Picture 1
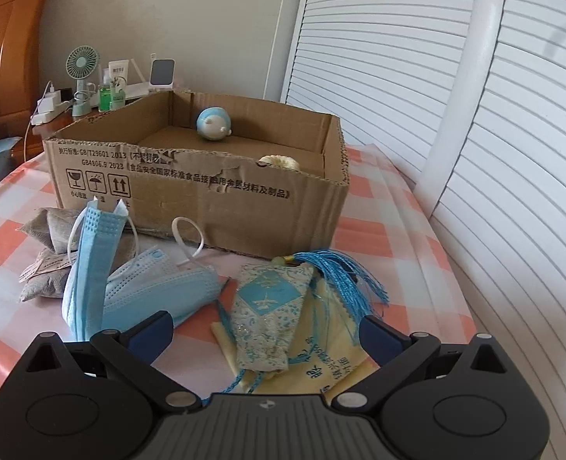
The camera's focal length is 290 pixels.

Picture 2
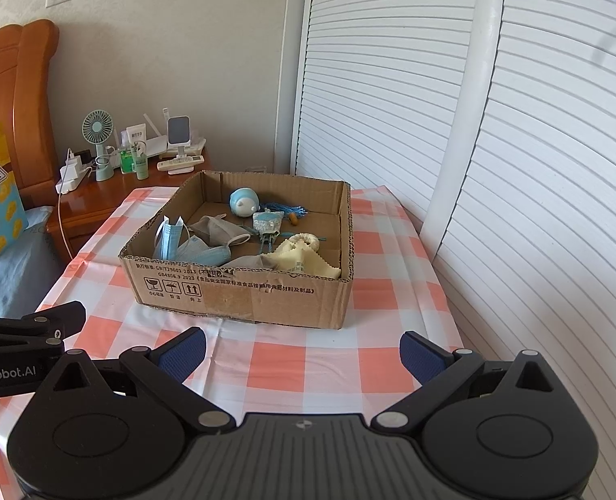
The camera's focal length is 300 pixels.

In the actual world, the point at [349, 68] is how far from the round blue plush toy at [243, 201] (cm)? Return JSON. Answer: {"estimate_cm": 49.7}
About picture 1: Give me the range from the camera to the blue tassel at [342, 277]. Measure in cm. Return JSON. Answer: {"estimate_cm": 18.7}
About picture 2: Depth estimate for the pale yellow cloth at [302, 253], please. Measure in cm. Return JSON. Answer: {"estimate_cm": 36.9}
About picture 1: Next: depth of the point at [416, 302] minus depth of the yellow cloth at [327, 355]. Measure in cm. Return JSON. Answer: {"estimate_cm": 5.7}
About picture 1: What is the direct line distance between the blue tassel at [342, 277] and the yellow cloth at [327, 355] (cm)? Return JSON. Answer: {"estimate_cm": 5.3}
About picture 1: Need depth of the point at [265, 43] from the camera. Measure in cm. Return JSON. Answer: {"estimate_cm": 87.5}
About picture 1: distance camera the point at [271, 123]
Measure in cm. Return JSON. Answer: {"estimate_cm": 40.0}
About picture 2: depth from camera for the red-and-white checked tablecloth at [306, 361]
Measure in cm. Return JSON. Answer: {"estimate_cm": 29.9}
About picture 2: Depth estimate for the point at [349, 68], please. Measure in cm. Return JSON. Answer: {"estimate_cm": 67.6}
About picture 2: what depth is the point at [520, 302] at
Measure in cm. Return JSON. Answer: {"estimate_cm": 33.9}
